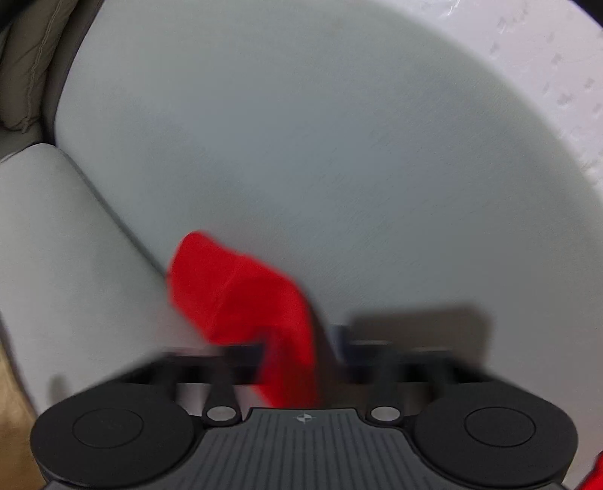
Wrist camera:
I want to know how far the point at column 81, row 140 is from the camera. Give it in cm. 24.8 cm.
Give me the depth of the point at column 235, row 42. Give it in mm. 159 mm.
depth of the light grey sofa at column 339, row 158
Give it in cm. 16.6 cm.
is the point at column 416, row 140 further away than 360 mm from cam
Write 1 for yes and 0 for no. 0
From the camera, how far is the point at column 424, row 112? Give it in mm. 136 mm.
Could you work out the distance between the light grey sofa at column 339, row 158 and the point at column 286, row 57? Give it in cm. 8.2 cm.
